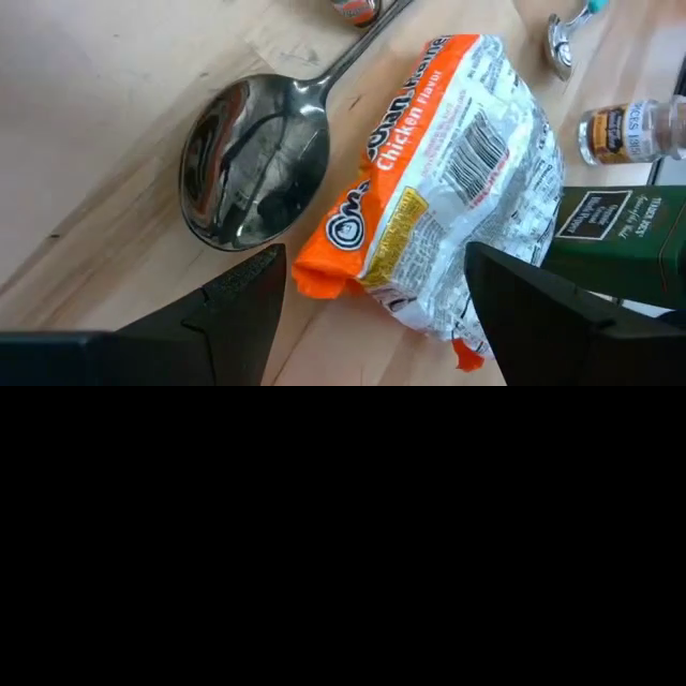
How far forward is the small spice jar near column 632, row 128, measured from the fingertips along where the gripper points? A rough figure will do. Counting only the direction the gripper points, the small spice jar near column 632, row 128 is ahead of the jaw tips by 12 cm.
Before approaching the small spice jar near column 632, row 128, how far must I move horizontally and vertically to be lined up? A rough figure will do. Lining up the fingers on the small spice jar near column 632, row 128 means moving them 17 cm to the right and 2 cm up.
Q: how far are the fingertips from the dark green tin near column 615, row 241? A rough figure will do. The gap between the jaw tips and the dark green tin near column 615, row 241 is about 12 cm.
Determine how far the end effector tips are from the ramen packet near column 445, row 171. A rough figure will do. The distance separating the ramen packet near column 445, row 171 from the fingertips is 4 cm.
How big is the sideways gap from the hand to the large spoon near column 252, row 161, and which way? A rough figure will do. The lateral shift required before the jaws line up with the large spoon near column 252, row 161 is 3 cm to the left.
